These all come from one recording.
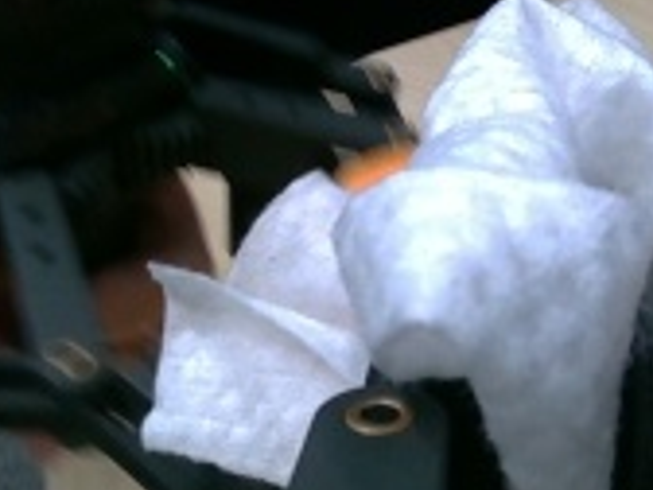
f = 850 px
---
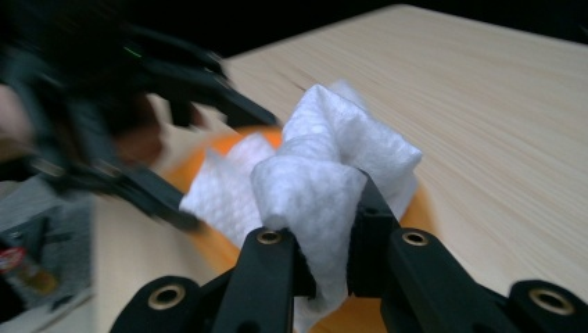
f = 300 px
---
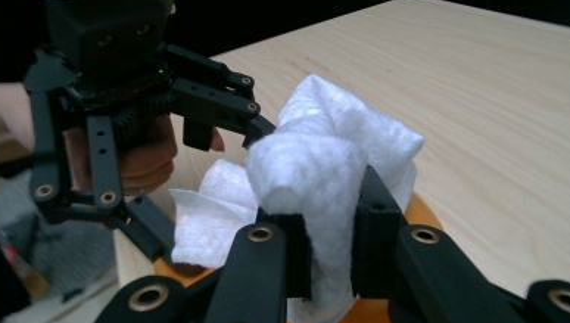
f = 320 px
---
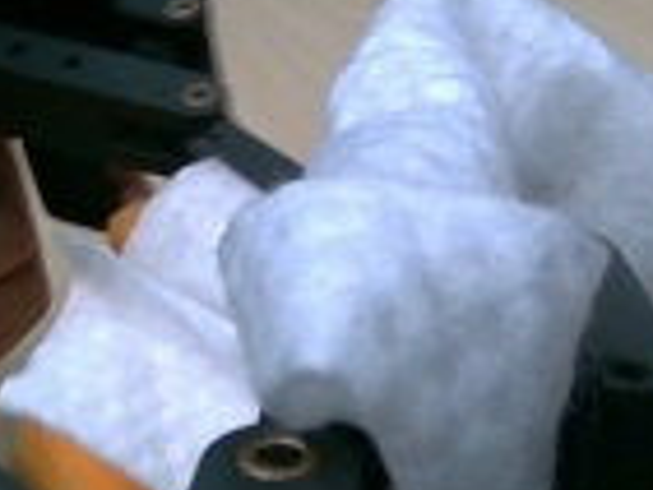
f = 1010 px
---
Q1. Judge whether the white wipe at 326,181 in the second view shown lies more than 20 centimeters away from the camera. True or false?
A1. false

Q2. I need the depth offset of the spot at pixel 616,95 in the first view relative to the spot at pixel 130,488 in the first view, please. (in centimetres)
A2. around -20 centimeters

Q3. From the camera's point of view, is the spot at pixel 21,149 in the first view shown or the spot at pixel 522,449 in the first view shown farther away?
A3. the spot at pixel 21,149 in the first view shown

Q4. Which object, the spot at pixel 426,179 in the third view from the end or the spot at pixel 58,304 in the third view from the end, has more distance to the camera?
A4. the spot at pixel 58,304 in the third view from the end

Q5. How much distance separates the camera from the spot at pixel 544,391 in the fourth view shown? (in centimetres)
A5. around 8 centimeters

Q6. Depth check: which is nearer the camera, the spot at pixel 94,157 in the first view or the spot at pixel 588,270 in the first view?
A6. the spot at pixel 588,270 in the first view

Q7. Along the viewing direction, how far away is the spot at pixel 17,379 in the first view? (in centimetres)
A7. around 14 centimeters

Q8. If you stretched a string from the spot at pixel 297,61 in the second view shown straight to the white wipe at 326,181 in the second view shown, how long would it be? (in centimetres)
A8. around 43 centimeters

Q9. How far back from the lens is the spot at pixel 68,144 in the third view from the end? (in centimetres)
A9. around 15 centimeters

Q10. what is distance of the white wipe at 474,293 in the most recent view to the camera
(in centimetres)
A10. around 7 centimeters

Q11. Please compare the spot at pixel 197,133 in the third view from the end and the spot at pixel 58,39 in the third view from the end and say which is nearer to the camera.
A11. the spot at pixel 58,39 in the third view from the end

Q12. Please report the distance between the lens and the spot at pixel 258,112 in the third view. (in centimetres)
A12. around 18 centimeters

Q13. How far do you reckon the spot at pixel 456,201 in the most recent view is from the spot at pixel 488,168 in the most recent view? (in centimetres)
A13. around 1 centimeter

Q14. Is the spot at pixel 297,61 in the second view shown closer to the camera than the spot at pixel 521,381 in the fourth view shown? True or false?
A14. false

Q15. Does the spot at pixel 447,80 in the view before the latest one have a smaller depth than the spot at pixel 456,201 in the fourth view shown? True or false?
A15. false

